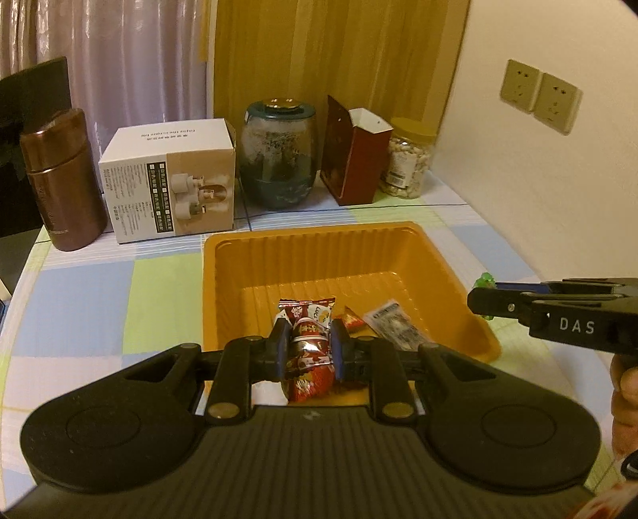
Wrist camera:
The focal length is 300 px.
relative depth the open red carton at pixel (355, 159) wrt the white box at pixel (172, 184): 10.0 cm
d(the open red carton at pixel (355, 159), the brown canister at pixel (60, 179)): 43.5 cm
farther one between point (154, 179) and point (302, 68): point (302, 68)
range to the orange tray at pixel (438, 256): 33.5 cm
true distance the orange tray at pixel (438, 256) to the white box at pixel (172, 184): 34.3 cm
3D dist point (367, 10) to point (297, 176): 33.8 cm
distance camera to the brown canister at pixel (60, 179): 28.0 cm
